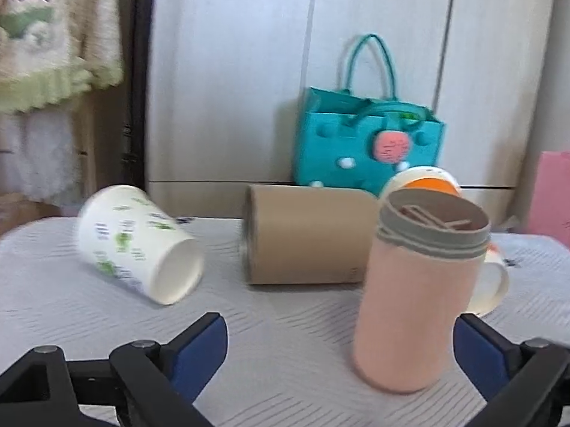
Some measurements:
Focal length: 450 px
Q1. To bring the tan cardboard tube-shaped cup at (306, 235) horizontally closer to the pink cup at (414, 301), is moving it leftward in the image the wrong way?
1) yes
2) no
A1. 1

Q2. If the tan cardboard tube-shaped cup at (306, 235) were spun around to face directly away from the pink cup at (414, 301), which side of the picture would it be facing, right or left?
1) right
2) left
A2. 2

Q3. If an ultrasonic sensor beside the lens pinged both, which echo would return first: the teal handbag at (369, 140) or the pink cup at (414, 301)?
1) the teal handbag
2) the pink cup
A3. 2

